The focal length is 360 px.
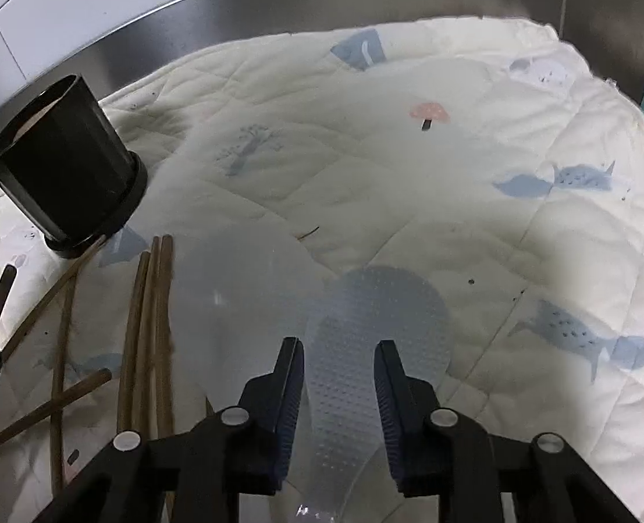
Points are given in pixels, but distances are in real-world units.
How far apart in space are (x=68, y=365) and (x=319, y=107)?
27.0 cm

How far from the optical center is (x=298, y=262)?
0.619 feet

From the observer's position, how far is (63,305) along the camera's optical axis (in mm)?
216

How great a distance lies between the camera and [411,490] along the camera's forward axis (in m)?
0.07

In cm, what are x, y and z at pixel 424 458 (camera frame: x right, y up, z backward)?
(2.3, -4.6, -7.1)

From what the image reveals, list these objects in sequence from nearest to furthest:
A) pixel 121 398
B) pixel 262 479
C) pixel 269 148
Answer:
pixel 262 479 → pixel 121 398 → pixel 269 148

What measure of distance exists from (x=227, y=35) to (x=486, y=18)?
0.847 ft

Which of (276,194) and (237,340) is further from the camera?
(276,194)

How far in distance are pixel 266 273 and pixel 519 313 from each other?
130mm

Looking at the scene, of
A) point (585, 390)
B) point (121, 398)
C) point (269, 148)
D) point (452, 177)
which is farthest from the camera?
point (269, 148)

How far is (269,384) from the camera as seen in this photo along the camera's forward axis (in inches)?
3.79

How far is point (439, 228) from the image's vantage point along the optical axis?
188 millimetres

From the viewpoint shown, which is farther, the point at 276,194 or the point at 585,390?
the point at 276,194

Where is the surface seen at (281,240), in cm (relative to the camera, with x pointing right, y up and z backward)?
(-2.3, 1.2, -19.8)

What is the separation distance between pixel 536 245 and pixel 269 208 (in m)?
0.16

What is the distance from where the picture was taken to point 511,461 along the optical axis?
0.213 ft

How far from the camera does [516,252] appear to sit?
16.8 centimetres

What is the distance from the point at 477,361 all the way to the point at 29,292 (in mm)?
336

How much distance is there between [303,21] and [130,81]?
0.19 m

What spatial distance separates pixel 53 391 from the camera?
17.2cm

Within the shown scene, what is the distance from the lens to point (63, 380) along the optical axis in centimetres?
18.0

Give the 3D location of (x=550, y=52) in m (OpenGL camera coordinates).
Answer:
(0.215, 0.198, -0.243)
